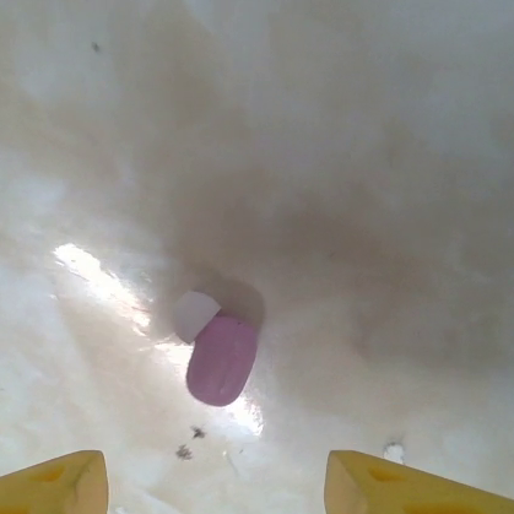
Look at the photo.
How far away from the viewer does the pink disc seen at [226, 345] sit?
(A) 22.6 cm
(B) 11.1 cm
(C) 5.4 cm
(D) 2.7 cm
Answer:
B
From this photo, how wide is the pink disc seen at [226, 345]?
(A) 3.1 cm
(B) 1.4 cm
Answer:
B
What size is the pink disc seen at [226, 345] along its longest edge?
(A) 2.1 cm
(B) 1.0 cm
Answer:
A
